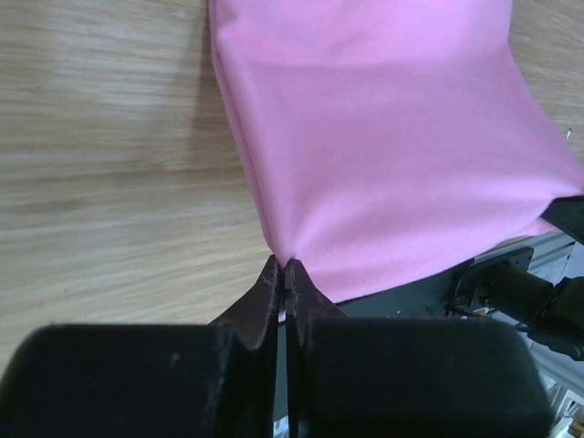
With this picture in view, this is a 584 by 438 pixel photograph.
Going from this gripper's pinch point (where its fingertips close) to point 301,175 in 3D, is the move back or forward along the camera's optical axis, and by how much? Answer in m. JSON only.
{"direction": "forward", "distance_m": 0.019}

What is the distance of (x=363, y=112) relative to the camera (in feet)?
0.69

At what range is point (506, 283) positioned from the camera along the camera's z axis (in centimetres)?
44.9

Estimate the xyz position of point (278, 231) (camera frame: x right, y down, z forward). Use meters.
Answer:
(-0.006, 0.004, 0.145)

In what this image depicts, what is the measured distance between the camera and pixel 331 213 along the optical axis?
0.17 meters

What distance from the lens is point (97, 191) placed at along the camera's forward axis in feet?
0.58

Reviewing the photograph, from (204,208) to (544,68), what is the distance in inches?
15.72

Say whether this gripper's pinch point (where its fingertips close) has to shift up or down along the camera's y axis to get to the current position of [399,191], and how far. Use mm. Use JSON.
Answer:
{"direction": "up", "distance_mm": 34}

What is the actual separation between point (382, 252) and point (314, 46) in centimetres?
12.2

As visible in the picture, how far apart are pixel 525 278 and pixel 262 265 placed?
0.36 metres

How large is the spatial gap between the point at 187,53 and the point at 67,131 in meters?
0.07

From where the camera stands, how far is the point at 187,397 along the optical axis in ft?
0.10

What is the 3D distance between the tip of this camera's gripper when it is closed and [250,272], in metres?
0.11

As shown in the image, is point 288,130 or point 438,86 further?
point 438,86

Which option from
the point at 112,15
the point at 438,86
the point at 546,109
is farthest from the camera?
the point at 546,109

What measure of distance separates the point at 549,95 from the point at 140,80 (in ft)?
1.48

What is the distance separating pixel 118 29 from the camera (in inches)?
6.26

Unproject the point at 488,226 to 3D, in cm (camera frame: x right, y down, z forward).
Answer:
(11.5, 0.3, 20.8)

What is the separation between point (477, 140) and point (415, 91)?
1.99 inches

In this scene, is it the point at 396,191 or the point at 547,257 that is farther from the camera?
the point at 547,257

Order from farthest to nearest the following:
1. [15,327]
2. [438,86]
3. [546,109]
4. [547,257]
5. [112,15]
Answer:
[547,257], [546,109], [438,86], [15,327], [112,15]

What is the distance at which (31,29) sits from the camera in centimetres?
14.3

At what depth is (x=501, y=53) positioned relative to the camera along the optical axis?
0.924 feet

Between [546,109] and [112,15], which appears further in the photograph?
[546,109]

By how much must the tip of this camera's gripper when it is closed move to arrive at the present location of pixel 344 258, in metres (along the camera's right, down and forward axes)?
(0.027, -0.001, 0.017)

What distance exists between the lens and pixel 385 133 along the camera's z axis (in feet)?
0.68

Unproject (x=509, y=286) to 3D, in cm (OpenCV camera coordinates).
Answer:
(27.2, 8.2, 44.5)
